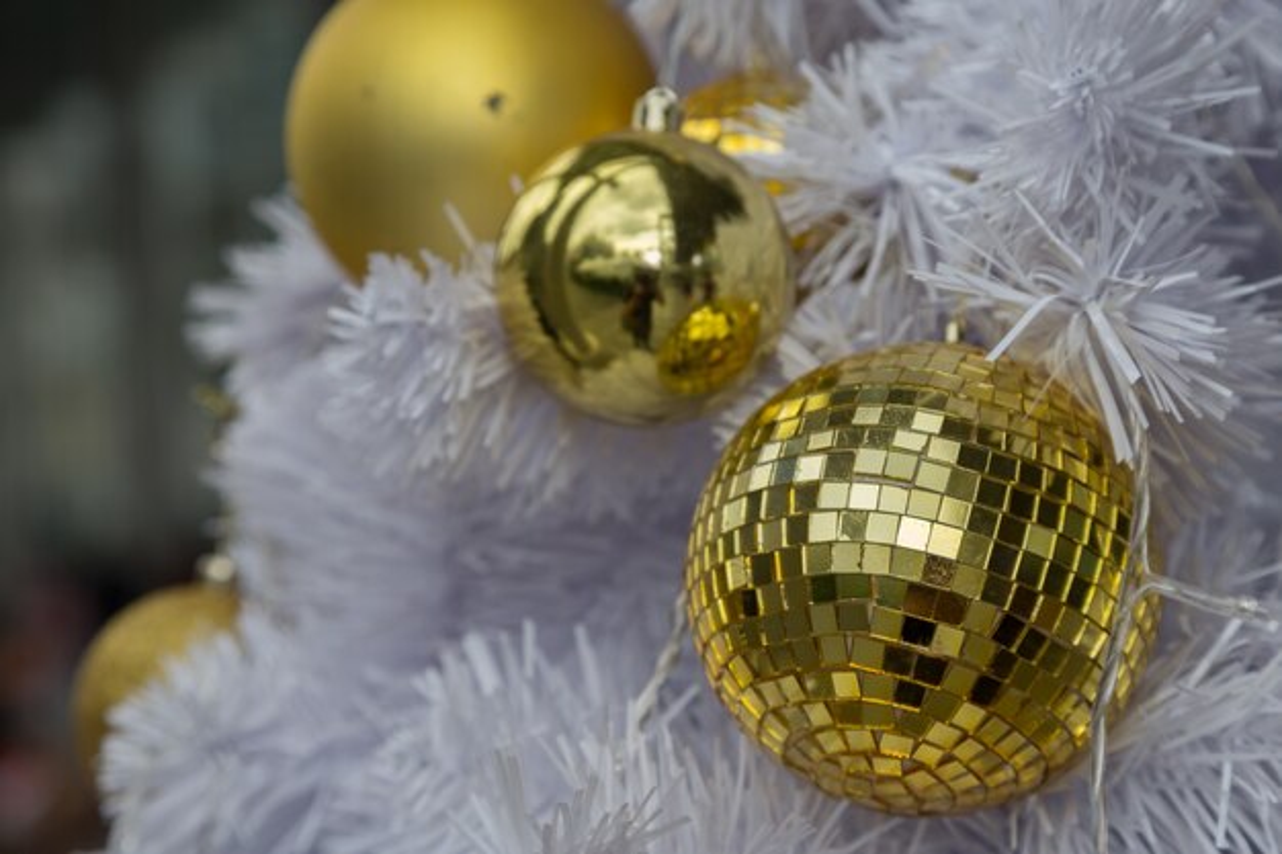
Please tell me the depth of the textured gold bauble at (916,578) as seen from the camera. Approx. 390 mm
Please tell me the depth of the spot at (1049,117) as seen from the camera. Approx. 402 mm
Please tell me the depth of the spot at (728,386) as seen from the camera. Approx. 460 mm
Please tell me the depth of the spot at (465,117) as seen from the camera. Approx. 485 mm
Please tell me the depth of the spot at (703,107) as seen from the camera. Approx. 507 mm
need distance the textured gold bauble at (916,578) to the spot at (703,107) Approx. 154 mm
